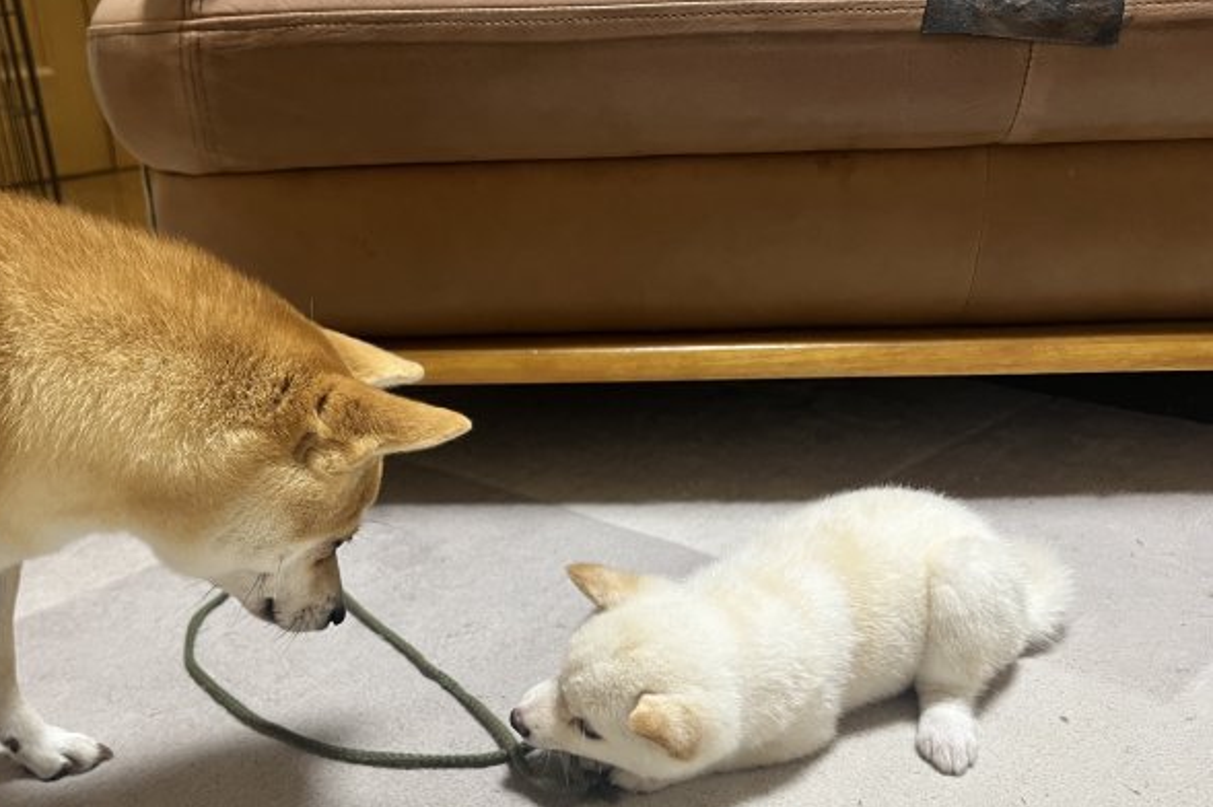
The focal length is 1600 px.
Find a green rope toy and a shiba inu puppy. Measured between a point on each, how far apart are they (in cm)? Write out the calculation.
Green rope toy: pixel (398, 758), depth ≈ 100.1 cm
Shiba inu puppy: pixel (800, 641), depth ≈ 95.6 cm
Offset across the image ≈ 25.4 cm
Depth offset = 100.1 - 95.6 = 4.5 cm
Distance = √(offset across the image² + depth offset²) = √(25.4² + 4.5²) = 25.8 cm
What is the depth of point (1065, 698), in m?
1.025
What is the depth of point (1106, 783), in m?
0.952
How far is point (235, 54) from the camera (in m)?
1.159
